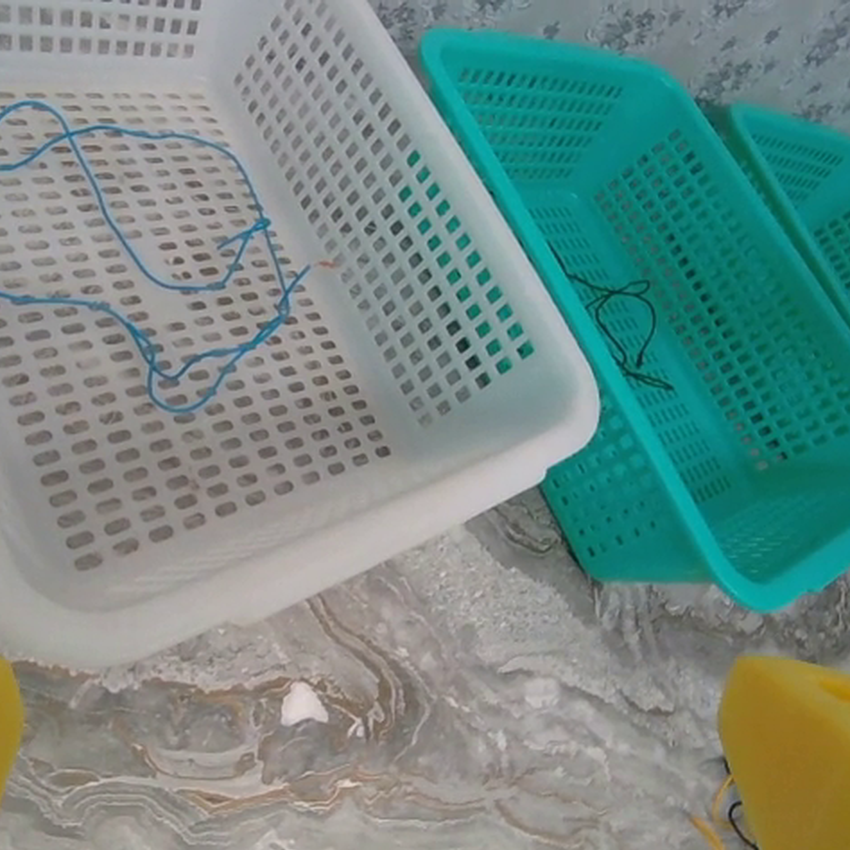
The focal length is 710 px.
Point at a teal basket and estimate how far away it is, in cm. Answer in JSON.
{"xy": [750, 461], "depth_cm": 50.8}
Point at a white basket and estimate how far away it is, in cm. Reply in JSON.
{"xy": [112, 528], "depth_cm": 29.3}
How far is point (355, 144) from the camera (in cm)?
37.9
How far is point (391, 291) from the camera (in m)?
0.377
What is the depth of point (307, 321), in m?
0.387
